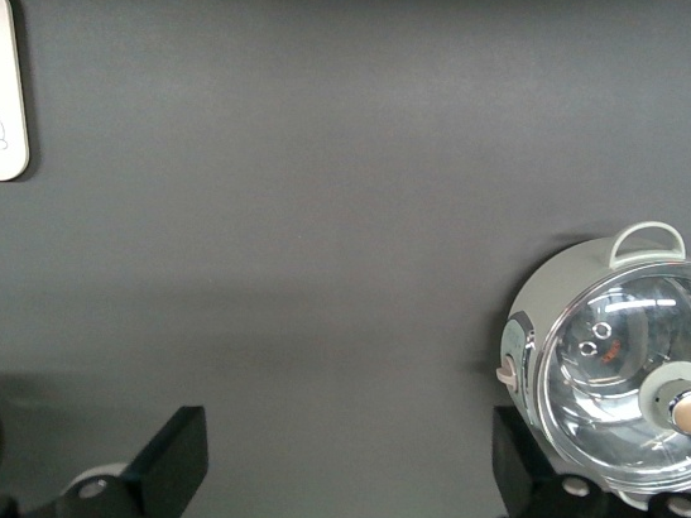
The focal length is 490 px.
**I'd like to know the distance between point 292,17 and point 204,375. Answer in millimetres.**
442 millimeters

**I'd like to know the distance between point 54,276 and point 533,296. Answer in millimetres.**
570 millimeters

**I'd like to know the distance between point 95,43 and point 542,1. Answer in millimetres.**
496 millimeters

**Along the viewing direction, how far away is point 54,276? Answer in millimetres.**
618 millimeters

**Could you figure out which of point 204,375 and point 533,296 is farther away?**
Point 204,375

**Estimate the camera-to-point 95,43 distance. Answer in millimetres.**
555 millimeters

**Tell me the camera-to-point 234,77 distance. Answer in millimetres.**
550 millimeters

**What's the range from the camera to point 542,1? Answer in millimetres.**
508 millimeters

